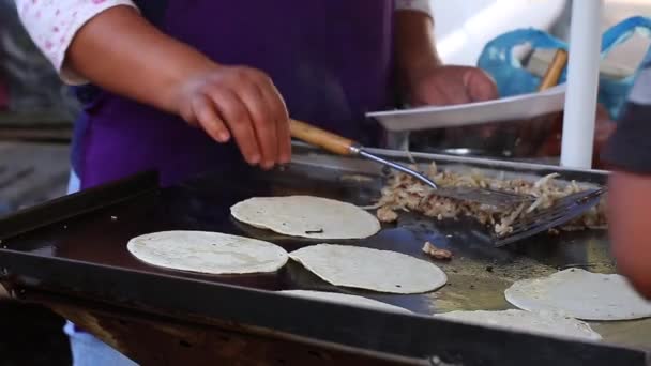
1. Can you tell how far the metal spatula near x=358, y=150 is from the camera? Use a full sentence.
The metal spatula near x=358, y=150 lies at roughly 1.38 m from the camera.
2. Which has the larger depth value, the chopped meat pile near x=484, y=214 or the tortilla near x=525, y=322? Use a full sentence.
Of the chopped meat pile near x=484, y=214 and the tortilla near x=525, y=322, the one with the larger depth is the chopped meat pile.
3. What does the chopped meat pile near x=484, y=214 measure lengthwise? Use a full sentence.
In the real world, the longest dimension of the chopped meat pile near x=484, y=214 is about 0.23 m.
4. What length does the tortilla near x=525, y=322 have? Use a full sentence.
The overall length of the tortilla near x=525, y=322 works out to 0.14 m.
